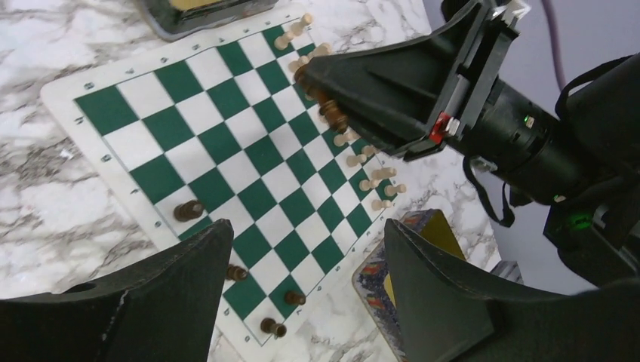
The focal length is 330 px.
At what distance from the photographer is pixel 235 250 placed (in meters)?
0.347

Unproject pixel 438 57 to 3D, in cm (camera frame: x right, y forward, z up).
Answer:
(7.4, 20.9, 8.2)

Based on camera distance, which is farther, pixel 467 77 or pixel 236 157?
pixel 236 157

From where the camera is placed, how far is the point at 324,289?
408 millimetres

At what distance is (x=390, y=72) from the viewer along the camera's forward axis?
0.667 feet

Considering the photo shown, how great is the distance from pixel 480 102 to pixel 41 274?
1.117 feet

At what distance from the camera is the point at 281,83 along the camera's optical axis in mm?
414

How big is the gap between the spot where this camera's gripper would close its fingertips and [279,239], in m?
0.239

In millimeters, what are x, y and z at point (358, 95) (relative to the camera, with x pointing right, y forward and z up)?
(21, 196, 54)

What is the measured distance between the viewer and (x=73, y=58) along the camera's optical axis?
0.284 meters

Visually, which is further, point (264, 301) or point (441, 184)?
point (441, 184)

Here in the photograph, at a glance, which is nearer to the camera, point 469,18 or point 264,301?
point 469,18

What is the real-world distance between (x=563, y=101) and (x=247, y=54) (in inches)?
12.66

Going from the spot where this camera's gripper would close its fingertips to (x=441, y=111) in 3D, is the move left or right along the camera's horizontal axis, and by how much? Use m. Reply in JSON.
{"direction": "right", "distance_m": 0.078}

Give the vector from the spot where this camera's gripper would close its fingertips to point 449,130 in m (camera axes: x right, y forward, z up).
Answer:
(0.081, 0.041, 0.051)

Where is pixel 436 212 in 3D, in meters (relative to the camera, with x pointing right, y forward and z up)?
(0.171, 0.490, -0.041)

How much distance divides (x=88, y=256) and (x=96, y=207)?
1.63 inches

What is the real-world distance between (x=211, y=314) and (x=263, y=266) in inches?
9.95

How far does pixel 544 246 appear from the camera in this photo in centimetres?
66.7

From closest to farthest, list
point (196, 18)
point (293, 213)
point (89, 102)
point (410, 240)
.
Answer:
point (410, 240) < point (89, 102) < point (196, 18) < point (293, 213)

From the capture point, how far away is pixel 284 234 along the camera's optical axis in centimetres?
38.5

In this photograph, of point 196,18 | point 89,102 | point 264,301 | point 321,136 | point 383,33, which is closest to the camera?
point 89,102

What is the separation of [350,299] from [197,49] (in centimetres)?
35.5

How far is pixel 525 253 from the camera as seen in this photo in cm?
69.7

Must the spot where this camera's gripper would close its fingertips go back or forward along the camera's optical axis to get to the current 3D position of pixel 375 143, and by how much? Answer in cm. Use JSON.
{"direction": "forward", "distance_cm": 8.9}

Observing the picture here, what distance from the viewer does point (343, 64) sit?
0.196 meters

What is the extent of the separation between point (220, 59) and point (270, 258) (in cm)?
23.1
